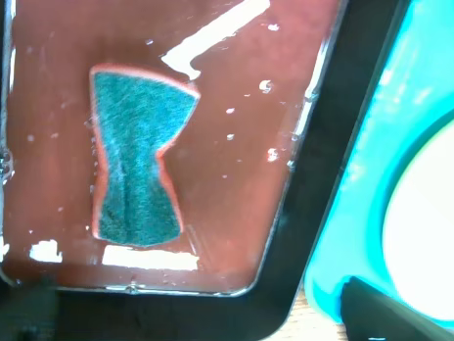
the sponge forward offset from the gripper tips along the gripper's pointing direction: 83 mm
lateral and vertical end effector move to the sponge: 25 mm left and 36 mm up
